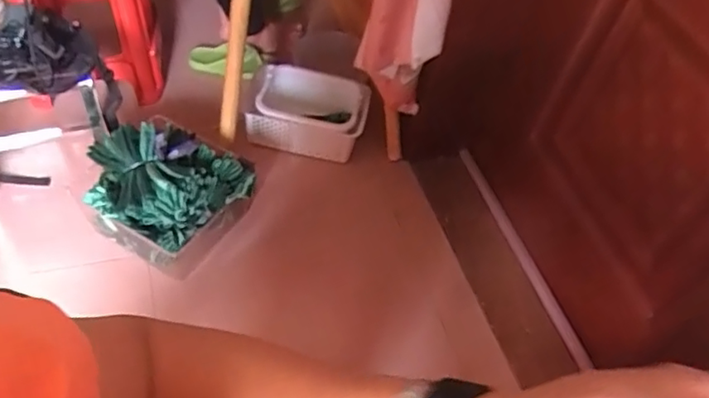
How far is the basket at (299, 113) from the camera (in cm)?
161.3
